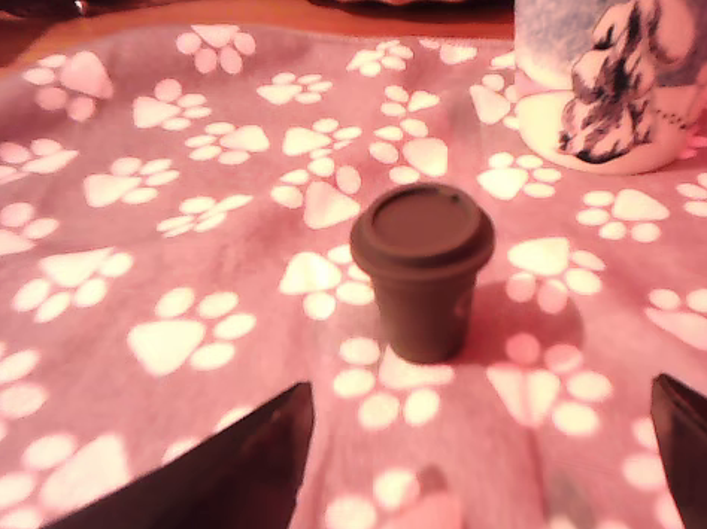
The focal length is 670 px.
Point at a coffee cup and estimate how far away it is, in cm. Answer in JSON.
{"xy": [634, 29], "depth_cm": 21.9}
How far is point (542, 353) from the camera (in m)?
0.19
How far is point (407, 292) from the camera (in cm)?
16.0
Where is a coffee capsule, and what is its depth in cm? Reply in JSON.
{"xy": [422, 267], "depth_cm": 15.6}
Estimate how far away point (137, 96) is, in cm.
29.3
